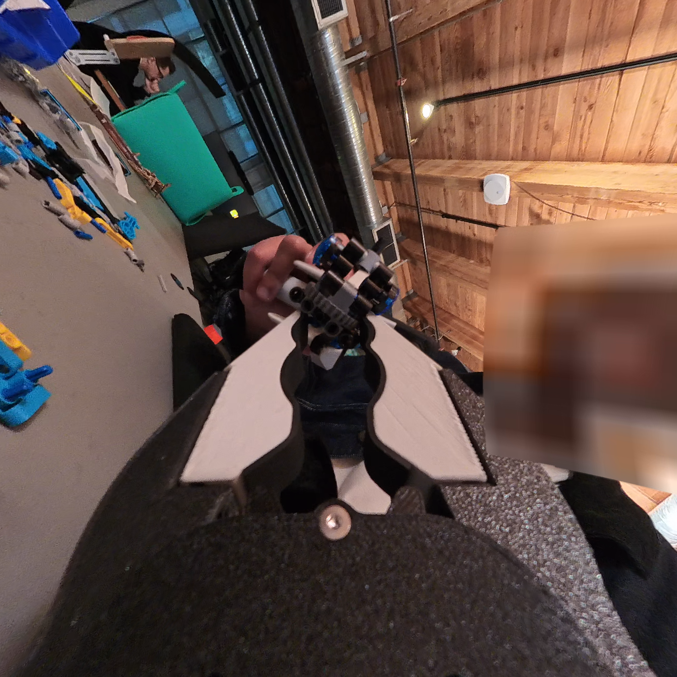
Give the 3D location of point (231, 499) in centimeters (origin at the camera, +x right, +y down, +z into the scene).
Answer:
(-2.3, 3.4, 6.0)

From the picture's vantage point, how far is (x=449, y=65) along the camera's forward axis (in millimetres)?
2633

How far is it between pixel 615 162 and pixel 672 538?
2.77m

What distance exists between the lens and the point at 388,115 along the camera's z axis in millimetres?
3617

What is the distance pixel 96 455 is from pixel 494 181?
304.0cm

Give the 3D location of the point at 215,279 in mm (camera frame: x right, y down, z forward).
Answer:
(-1935, -927, 4459)

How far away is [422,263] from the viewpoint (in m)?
4.43

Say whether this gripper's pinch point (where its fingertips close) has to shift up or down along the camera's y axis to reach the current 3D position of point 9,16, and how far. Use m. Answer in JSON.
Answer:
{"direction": "up", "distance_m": 0.389}

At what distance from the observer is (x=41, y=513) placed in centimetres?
11.0

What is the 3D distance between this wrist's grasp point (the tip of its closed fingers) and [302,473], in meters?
0.18

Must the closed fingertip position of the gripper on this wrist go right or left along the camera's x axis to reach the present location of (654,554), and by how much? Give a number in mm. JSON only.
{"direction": "right", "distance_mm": 290}

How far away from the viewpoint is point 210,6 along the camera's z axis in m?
4.64

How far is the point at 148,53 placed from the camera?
1.11 metres

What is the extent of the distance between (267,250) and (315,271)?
0.12m

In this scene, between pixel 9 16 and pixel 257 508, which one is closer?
pixel 257 508

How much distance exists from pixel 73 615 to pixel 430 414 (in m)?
0.08

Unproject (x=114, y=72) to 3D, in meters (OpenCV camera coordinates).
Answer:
(-1.597, -1.896, 2.024)

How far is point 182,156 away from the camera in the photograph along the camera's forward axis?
3.639 feet

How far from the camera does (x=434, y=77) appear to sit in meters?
2.81

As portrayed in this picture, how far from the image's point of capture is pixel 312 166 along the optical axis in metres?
4.90

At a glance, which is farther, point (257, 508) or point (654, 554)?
point (654, 554)

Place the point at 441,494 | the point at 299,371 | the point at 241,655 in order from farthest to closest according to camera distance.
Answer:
the point at 299,371
the point at 441,494
the point at 241,655

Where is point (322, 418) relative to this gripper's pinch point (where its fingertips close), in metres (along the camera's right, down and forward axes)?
(-0.022, 0.129, 0.251)

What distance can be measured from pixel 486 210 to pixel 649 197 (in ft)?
5.28

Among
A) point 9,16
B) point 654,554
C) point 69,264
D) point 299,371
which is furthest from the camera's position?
point 9,16

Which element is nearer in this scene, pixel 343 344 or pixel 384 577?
pixel 384 577

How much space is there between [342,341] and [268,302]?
142 mm
